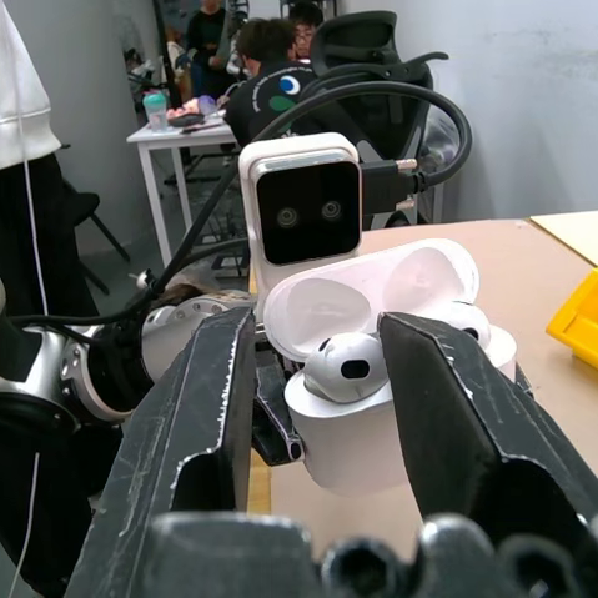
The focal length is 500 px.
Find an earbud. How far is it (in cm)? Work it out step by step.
Location: (345, 372)
Edge pixels: (341, 333), (348, 402)
Size in pixels = sqrt((348 - 341)**2 + (402 - 333)**2) = 69 px
Physical size ~ 1.5 cm
Depth = focal length * physical size / size in pixels = 500 * 1.5 / 69 = 10.9 cm
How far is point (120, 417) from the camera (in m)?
0.314
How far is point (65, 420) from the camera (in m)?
0.305
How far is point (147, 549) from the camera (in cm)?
4.7
